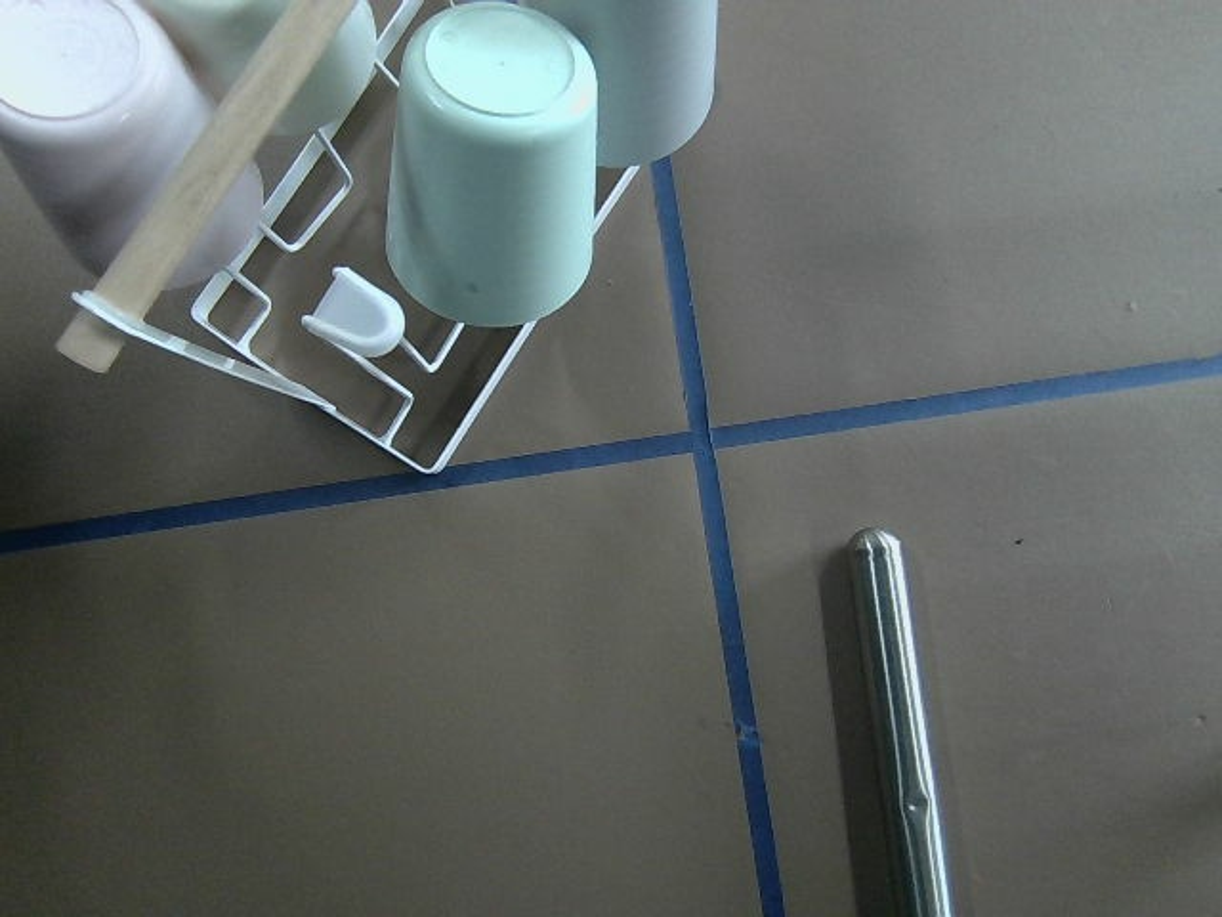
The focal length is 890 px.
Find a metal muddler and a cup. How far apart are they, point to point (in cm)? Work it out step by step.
Metal muddler: pixel (875, 553), depth ≈ 38.4 cm
Cup: pixel (489, 220), depth ≈ 27.1 cm
Gap across the image ≈ 18.9 cm
Depth gap = 38.4 - 27.1 = 11.3 cm
Straight-line distance = sqrt(gap across the image^2 + depth gap^2) = sqrt(18.9^2 + 11.3^2) = 22.0 cm
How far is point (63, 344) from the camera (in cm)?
22.9
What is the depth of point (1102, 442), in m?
0.405
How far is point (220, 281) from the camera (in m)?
0.400
